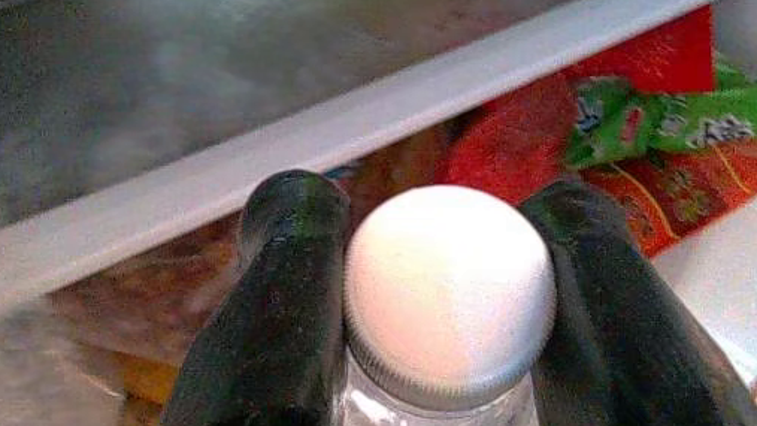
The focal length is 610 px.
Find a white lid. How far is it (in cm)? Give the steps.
Location: (448, 280)
Edge pixels: (450, 186), (450, 408)
Size in the image = 408 − 186 = 222 px
Real size ≈ 2.8 cm
Depth = focal length × real size / size in the image = 610 × 2.8 / 222 = 7.7 cm
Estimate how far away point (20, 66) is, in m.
0.32
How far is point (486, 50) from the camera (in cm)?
30.6
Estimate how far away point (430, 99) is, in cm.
28.2
